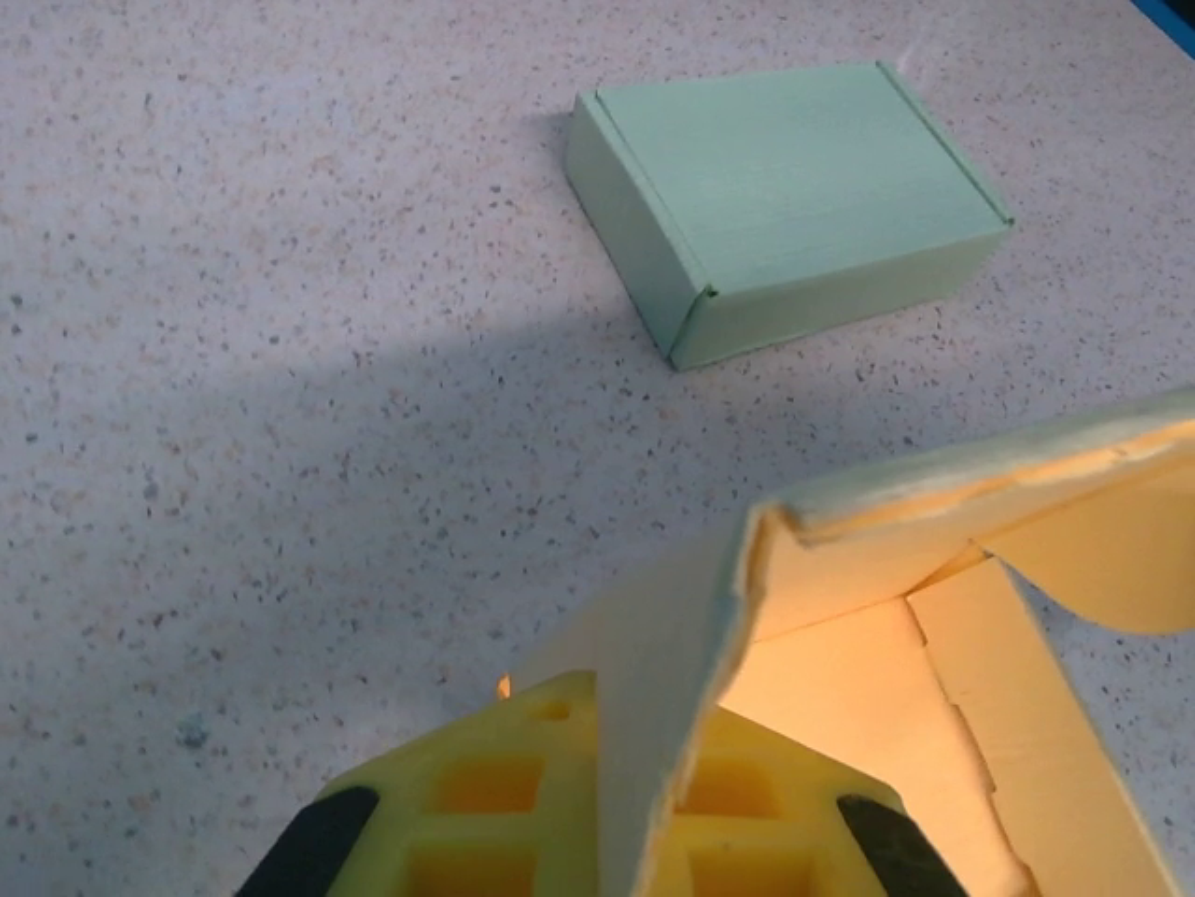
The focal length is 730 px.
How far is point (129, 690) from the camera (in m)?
0.188
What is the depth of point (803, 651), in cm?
22.1
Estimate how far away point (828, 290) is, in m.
0.266
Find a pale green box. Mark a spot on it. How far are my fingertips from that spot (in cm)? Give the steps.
Where the fingertips would meet: pixel (607, 714), depth: about 9.3 cm
Pale green box: pixel (773, 206), depth: about 26.5 cm
Ahead = object depth - fingertip depth = 26.5 - 9.3 = 17.2 cm
Right of the fingertips: about 6.3 cm
Down from the fingertips: about -12.2 cm
Total distance = sqrt(ahead^2 + right^2 + down^2) = sqrt(17.2^2 + 6.3^2 + (-12.2)^2) = 22.0 cm
